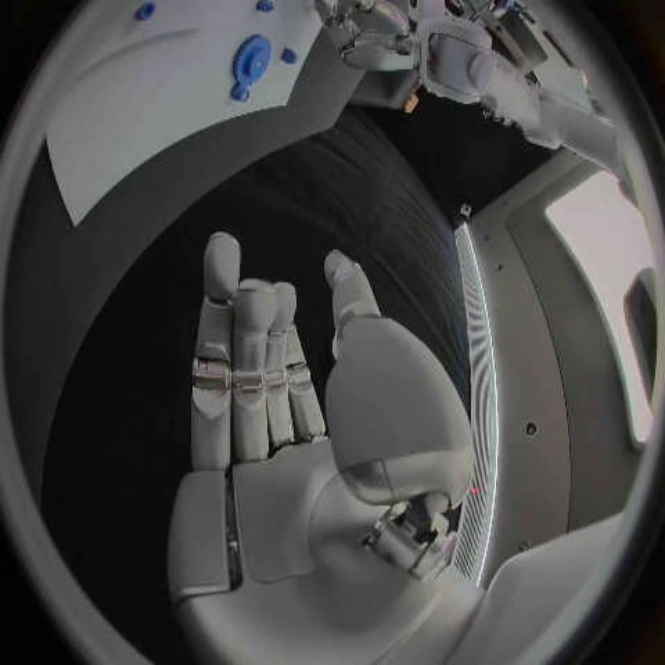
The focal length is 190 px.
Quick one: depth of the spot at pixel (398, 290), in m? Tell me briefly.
Depth: 1.04 meters.
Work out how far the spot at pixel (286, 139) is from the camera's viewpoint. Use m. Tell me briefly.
The depth is 0.39 meters.
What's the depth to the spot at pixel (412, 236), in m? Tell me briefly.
Maybe 1.37 meters.
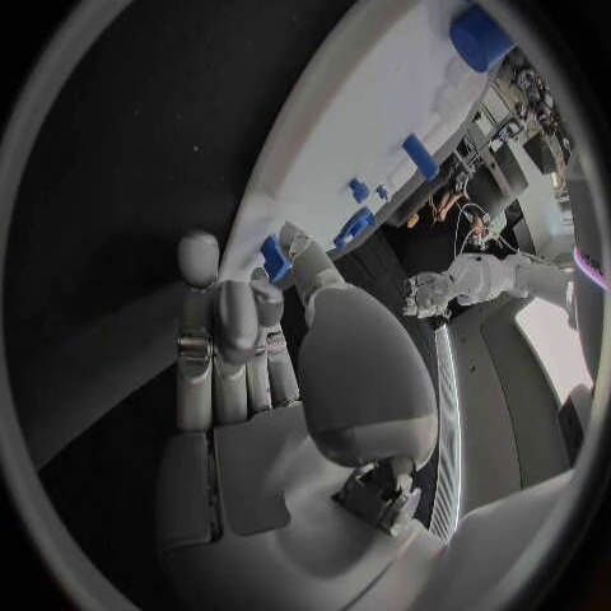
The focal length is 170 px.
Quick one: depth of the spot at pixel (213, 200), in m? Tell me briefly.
Depth: 0.08 meters.
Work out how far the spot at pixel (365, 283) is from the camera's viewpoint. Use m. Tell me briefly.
The depth is 1.41 meters.
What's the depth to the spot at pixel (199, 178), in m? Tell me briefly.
Maybe 0.07 meters.
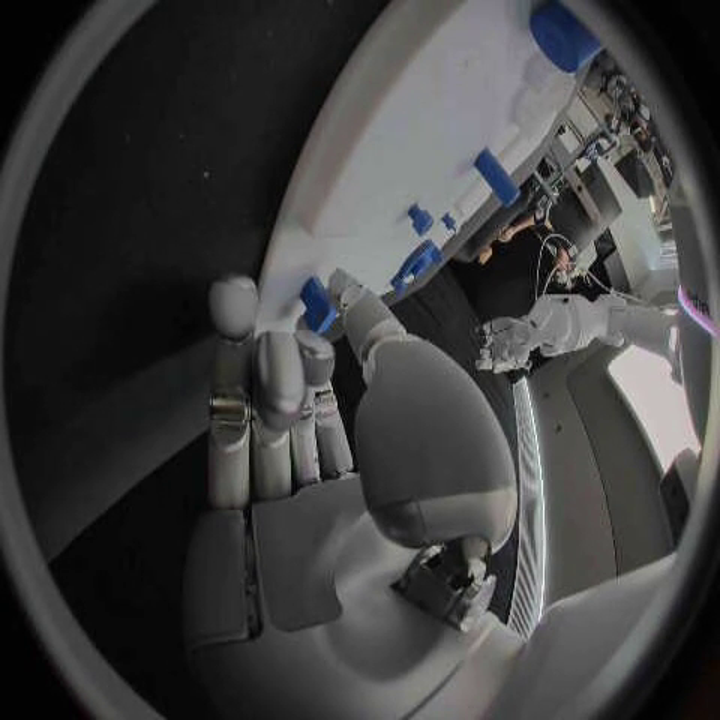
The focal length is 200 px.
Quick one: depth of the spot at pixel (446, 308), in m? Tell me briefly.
Depth: 1.83 meters.
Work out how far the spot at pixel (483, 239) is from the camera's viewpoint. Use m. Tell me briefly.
The depth is 1.17 meters.
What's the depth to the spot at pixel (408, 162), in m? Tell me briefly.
Maybe 0.07 meters.
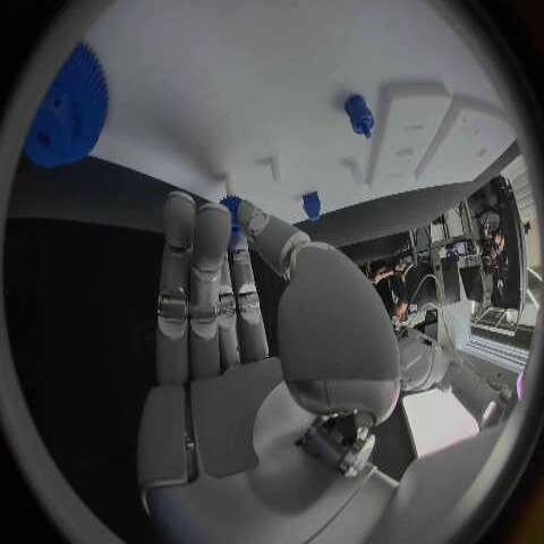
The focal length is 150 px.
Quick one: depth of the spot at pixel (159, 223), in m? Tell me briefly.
Depth: 0.18 meters.
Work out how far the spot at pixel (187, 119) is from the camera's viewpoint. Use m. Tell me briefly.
The depth is 0.06 meters.
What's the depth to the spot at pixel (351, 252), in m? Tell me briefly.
Maybe 1.20 meters.
